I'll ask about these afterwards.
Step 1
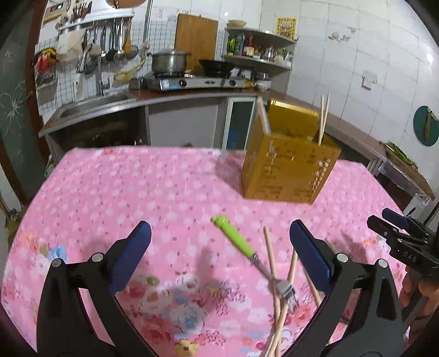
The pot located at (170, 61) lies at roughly 88 centimeters from the camera.
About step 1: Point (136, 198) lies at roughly 27 centimeters from the camera.
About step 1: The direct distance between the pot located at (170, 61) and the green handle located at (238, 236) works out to 109 centimeters.
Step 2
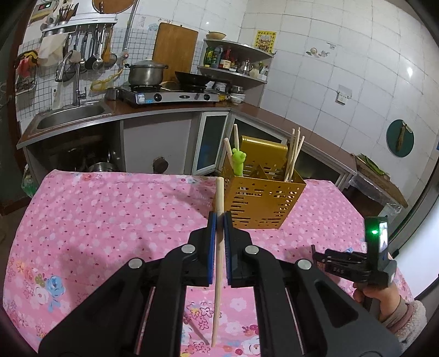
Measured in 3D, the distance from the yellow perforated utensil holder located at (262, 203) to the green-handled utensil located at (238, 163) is 10 centimeters.
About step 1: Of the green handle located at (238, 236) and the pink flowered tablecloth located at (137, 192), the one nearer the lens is the green handle.
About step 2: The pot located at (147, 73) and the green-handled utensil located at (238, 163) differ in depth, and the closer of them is the green-handled utensil.
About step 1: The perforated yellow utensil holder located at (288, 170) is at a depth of 26 centimeters.
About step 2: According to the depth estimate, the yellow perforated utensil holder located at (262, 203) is 31 centimeters from the camera.
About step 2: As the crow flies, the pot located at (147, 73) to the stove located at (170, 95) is 22 centimeters.
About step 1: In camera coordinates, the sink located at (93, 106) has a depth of 70 centimeters.
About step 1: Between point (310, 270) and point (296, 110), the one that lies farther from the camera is point (296, 110).
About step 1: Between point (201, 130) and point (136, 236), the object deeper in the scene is point (201, 130).
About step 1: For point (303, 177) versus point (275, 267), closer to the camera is point (275, 267).
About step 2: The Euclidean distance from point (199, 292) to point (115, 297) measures 21 centimeters.
